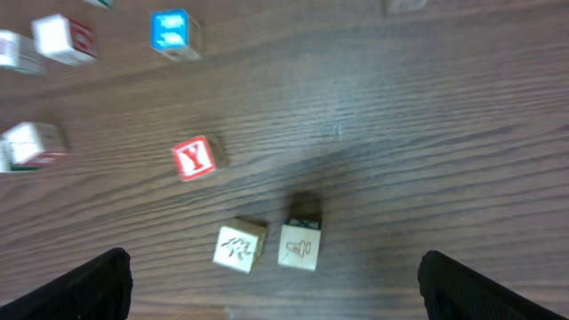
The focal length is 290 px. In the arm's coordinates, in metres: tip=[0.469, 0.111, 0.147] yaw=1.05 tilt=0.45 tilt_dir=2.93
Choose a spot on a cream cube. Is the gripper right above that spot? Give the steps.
Cream cube: pixel (64, 36)
Where the gripper would land: (308, 199)
Offset right in the picture ≈ -0.215 m
Offset up in the picture ≈ 0.141 m
Picture right, in the arm's axes = (cos(yaw), sin(yaw)) = (cos(1.05), sin(1.05)) = (0.498, 0.867)
Picture up, in the arm's axes = (-sin(yaw), cos(yaw)) = (-0.867, 0.498)
Move = offset right * picture right + offset up * picture up = -0.215 * (0.498, 0.867) + 0.141 * (-0.867, 0.498) = (-0.229, -0.116) m
Target = tip + move = (0.469, 0.111) + (-0.229, -0.116) = (0.240, -0.005) m
Length of the move = sqrt((-0.229)^2 + (-0.116)^2) = 0.257 m
Lined up (within 0.02 m)? 0.257 >= 0.02, so no
